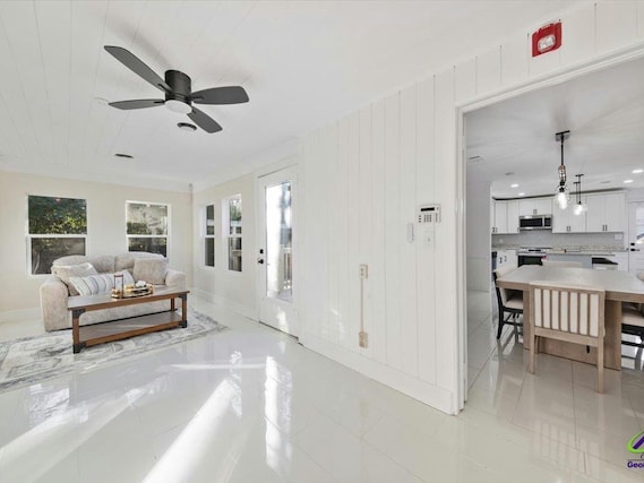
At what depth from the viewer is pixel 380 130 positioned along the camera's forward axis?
249 cm

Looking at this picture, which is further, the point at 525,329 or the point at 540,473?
the point at 525,329

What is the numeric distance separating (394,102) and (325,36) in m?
0.87

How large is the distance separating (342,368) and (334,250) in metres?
1.18

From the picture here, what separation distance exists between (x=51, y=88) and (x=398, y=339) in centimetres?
364

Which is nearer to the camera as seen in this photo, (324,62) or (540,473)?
(540,473)

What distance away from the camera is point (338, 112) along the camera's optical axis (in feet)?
9.17

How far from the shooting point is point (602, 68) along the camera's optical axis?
1.52 m

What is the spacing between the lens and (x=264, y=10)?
61.7 inches

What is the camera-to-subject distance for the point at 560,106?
8.64 feet

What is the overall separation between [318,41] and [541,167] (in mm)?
4747

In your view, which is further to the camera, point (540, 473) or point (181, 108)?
point (181, 108)

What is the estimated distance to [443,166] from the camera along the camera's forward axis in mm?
2074

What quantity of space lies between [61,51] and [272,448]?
2952mm

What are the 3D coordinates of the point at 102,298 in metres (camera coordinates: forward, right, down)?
(3.60, -2.83, 0.73)

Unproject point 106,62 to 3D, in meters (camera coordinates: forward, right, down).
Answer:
(2.04, -1.57, -1.30)

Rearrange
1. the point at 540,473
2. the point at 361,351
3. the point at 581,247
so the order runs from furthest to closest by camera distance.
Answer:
the point at 581,247 → the point at 361,351 → the point at 540,473

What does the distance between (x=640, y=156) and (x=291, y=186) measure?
17.1 feet

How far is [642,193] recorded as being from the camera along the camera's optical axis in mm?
6345

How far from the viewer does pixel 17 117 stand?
292 cm

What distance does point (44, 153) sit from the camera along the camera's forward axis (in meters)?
4.11

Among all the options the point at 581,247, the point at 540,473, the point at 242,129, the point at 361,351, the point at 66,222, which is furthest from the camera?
the point at 581,247

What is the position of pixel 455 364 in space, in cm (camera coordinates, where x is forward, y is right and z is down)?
(201, 97, 90)
